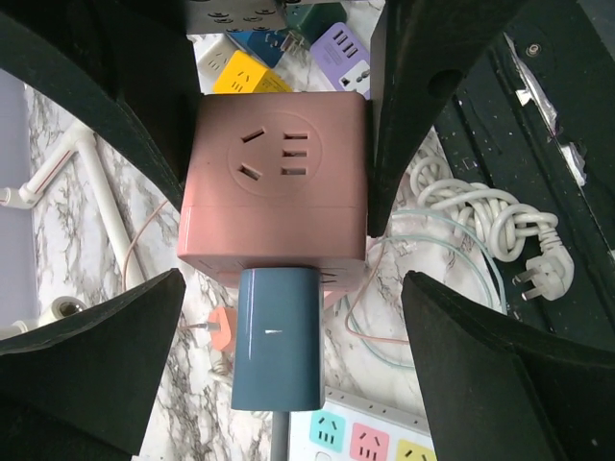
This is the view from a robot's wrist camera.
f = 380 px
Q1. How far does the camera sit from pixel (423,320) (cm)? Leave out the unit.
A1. 12.5

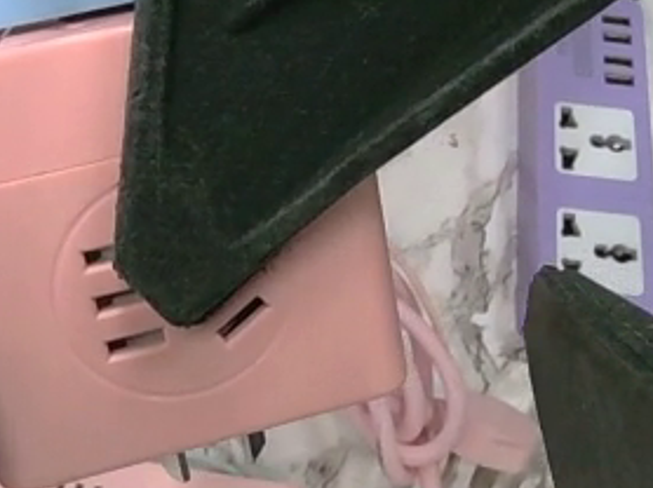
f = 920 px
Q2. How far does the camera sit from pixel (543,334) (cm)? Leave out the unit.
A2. 14.0

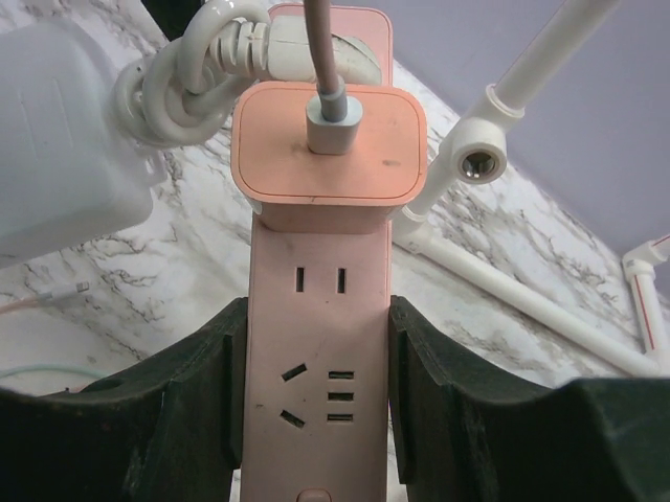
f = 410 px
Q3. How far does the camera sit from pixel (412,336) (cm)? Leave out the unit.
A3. 10.2

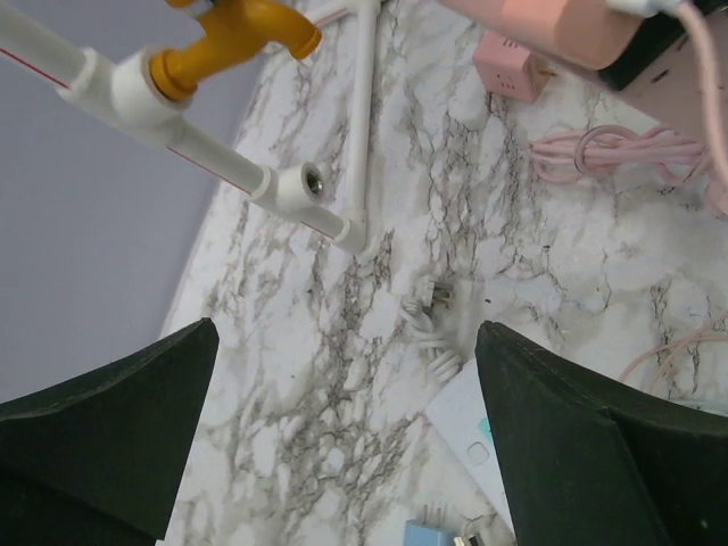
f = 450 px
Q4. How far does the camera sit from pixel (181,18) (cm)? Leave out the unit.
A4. 60.2

